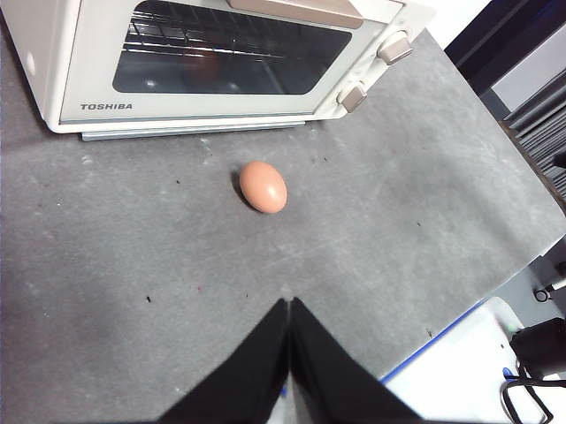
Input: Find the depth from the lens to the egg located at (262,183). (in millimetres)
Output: 411 millimetres
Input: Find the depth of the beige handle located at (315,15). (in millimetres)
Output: 300 millimetres
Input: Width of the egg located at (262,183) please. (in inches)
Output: 2.3 inches
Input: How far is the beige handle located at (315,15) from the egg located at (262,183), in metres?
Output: 0.168 metres
